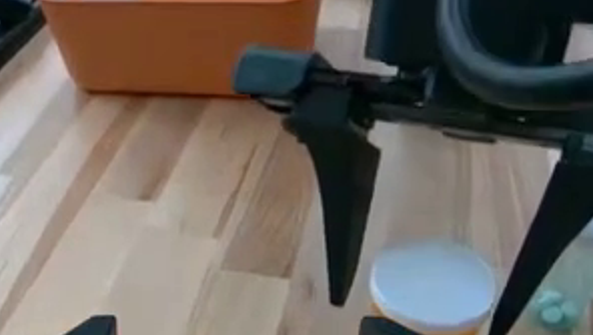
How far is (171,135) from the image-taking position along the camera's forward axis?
17.17 inches

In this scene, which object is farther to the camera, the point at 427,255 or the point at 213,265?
the point at 213,265

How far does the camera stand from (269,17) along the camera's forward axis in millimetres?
423

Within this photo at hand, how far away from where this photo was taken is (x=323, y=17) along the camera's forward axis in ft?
1.897

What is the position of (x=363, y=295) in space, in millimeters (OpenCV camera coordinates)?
(32, 64, 327)

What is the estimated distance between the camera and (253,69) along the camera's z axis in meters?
0.280

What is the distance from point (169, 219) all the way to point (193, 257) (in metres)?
0.036

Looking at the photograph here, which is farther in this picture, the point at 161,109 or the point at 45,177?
the point at 161,109

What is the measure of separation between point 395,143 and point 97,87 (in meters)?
0.217

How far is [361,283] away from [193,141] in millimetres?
159

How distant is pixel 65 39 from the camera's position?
44.5 centimetres

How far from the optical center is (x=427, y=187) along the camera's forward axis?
39.6 cm

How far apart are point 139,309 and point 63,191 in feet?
0.374

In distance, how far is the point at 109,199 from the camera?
0.381 metres

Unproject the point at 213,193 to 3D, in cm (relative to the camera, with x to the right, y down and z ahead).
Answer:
(-5.0, 1.6, 38.8)

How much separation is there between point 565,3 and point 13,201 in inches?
12.06

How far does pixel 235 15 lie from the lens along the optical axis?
16.70 inches

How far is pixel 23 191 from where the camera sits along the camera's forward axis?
387 millimetres

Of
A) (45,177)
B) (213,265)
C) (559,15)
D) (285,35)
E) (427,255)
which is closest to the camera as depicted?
(559,15)

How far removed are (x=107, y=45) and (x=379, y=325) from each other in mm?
386

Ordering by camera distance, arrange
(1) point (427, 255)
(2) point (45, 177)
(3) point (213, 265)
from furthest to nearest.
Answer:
1. (2) point (45, 177)
2. (3) point (213, 265)
3. (1) point (427, 255)

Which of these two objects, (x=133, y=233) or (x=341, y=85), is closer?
(x=341, y=85)

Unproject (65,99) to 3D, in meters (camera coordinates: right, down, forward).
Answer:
(-0.172, -0.051, 0.471)
